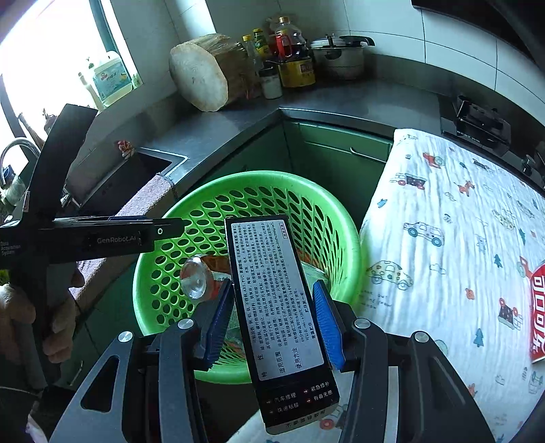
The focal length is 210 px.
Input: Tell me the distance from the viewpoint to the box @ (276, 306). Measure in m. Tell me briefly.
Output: From the lens, the box @ (276, 306) is about 0.102m away.
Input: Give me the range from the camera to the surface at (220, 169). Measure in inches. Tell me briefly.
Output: Relative to the camera, the surface at (220, 169) sits at a depth of 18.4in.
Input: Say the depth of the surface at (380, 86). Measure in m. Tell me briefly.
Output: Measured from the camera, the surface at (380, 86) is 0.551m away.
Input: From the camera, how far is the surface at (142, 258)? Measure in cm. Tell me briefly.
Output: Looking through the camera, the surface at (142, 258) is about 23.7cm away.
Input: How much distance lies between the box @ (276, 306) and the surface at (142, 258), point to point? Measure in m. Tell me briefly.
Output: The direct distance between the box @ (276, 306) and the surface at (142, 258) works out to 0.218m.
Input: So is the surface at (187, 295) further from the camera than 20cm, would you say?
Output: Yes.
